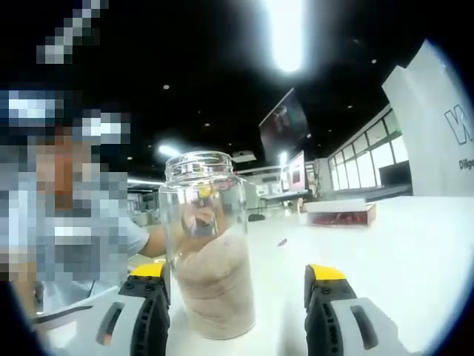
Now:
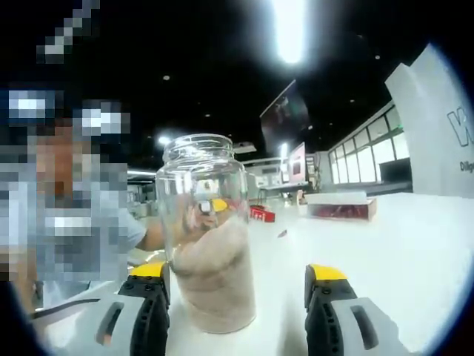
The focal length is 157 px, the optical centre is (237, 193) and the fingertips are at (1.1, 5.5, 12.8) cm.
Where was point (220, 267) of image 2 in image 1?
[221, 276]
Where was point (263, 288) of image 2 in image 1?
[263, 296]
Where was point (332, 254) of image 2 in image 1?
[332, 261]
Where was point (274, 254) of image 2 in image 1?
[274, 262]
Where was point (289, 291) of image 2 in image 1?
[288, 297]
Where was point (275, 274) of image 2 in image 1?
[275, 281]
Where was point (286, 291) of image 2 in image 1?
[285, 298]
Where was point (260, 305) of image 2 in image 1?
[260, 312]
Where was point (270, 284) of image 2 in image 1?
[270, 292]
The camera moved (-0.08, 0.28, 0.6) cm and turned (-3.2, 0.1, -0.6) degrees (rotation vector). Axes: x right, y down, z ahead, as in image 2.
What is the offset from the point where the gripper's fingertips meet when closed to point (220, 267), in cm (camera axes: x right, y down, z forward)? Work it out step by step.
In image 1: (221, 276)
Lens distortion: small
Corrected for the turn = (221, 276) rotated by (3.2, -0.1, 0.6) degrees = (220, 265)
Parallax in y = 265 - 267 = -2 px, too small to triangulate
Depth ≈ 10.0 cm
Right of the camera ≈ -1.1 cm
Down from the camera ≈ 5.2 cm
Offset = (right, down, depth) - fingertips = (-1.1, 5.2, 10.0) - (1.1, 5.5, 12.8) = (-2.2, -0.3, -2.8) cm
Would the fingertips close on that exact spot? maybe
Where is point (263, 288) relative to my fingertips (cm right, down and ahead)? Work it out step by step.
In image 1: (263, 296)
Lens distortion: too large to triangulate
Depth ≈ 17.0 cm
Right of the camera ≈ 3.3 cm
Down from the camera ≈ 12.1 cm
Offset = (right, down, depth) - fingertips = (3.3, 12.1, 17.0) - (1.1, 5.5, 12.8) = (2.2, 6.6, 4.2) cm
Would the fingertips close on that exact spot? no
